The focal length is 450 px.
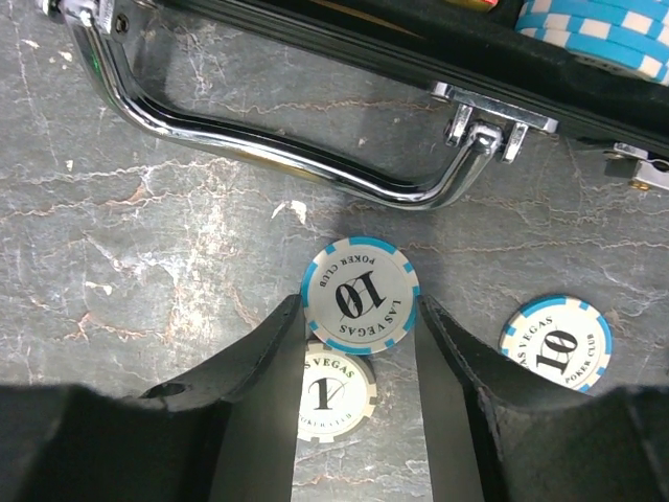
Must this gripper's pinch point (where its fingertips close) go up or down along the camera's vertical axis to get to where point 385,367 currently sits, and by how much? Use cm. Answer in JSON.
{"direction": "down", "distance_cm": 2.4}

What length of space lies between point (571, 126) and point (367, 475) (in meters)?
0.142

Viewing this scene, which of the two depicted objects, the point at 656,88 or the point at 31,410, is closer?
the point at 31,410

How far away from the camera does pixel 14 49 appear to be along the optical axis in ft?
0.475

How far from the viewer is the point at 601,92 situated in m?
0.103

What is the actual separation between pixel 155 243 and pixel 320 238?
56 millimetres

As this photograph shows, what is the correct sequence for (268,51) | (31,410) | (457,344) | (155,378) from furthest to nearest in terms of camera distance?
1. (155,378)
2. (268,51)
3. (457,344)
4. (31,410)

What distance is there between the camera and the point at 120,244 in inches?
6.18

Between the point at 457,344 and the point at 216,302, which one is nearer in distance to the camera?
the point at 457,344

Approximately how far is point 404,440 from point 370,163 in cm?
10.4

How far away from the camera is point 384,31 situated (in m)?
0.106

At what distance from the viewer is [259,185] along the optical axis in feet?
0.493

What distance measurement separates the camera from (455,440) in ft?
0.249

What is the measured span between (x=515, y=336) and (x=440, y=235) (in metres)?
0.045

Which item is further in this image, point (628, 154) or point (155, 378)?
point (155, 378)

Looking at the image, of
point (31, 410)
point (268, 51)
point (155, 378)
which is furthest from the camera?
point (155, 378)

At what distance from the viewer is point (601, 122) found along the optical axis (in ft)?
0.351

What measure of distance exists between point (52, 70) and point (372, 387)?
0.146 meters

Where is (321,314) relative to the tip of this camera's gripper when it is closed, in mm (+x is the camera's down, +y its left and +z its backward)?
(3, 13, -1)

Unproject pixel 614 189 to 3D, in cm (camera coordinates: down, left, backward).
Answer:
(-2.0, -9.4, -14.4)

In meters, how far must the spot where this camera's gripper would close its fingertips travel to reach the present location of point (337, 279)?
0.012

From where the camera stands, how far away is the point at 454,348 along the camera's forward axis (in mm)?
94

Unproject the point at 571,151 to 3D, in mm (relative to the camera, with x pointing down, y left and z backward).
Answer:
(-33, -78, -142)

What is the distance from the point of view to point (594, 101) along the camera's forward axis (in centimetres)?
10.5

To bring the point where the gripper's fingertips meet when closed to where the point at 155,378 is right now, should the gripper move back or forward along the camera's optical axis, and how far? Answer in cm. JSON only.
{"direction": "forward", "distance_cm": 1.8}

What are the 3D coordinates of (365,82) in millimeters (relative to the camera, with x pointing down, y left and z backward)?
(-53, -10, -141)

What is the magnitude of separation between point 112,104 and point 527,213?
0.133m
